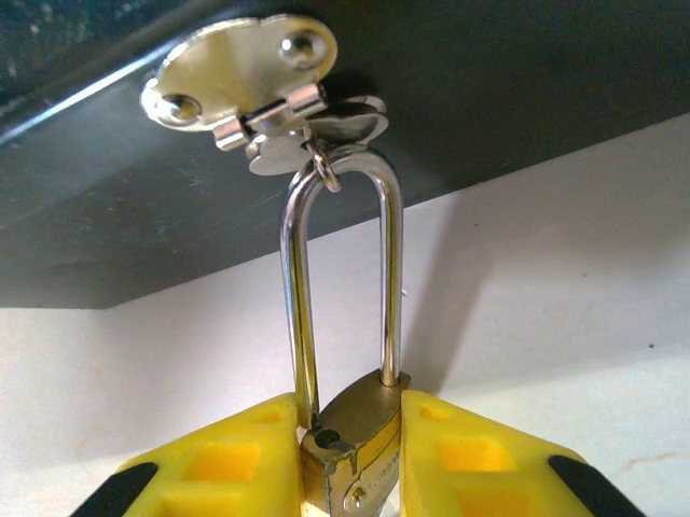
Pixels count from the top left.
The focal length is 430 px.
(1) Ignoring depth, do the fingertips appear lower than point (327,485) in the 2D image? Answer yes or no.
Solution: No
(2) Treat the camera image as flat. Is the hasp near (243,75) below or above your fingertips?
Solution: Above
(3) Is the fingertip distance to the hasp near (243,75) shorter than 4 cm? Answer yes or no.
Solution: No
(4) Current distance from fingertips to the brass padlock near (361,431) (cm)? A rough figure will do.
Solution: Roughly 1 cm
